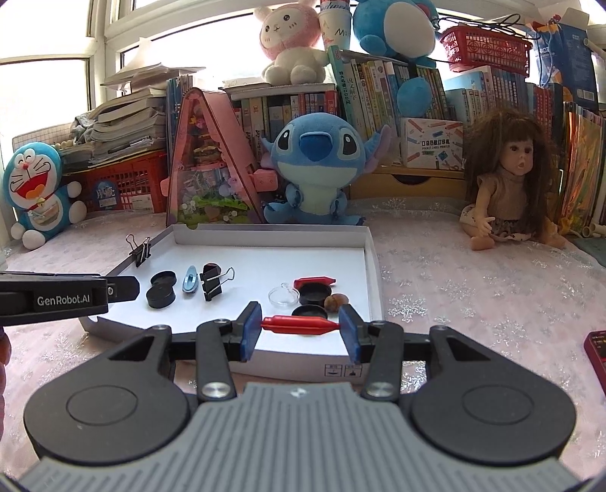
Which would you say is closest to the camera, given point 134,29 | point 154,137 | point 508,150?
point 508,150

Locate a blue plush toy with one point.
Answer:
(314, 167)

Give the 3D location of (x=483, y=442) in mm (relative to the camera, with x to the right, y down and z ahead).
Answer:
(34, 38, 34)

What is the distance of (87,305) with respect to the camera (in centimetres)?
11.4

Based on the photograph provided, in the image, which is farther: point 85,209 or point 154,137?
point 85,209

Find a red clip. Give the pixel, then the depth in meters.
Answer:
(299, 326), 0.142 meters

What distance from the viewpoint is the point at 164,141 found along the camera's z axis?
526 mm

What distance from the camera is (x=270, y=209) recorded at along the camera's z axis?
430 mm

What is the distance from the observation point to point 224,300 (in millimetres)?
291

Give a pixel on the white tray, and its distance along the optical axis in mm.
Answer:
[373, 265], 298 mm

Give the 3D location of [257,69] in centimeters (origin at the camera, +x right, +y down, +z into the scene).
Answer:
(-10.6, -43.6, 62.0)

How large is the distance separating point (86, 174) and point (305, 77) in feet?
1.84

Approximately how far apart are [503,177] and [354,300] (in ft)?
1.12

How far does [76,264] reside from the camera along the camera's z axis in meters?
0.36

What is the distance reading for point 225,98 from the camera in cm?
45.0

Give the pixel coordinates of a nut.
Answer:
(336,302)

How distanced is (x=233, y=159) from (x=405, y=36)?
0.43m

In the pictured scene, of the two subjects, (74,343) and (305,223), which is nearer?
(74,343)

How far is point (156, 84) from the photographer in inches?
20.24

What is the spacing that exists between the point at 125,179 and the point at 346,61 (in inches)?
21.43

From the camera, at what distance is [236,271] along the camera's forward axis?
343 mm

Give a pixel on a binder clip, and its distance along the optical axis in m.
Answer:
(212, 282), 0.288 m
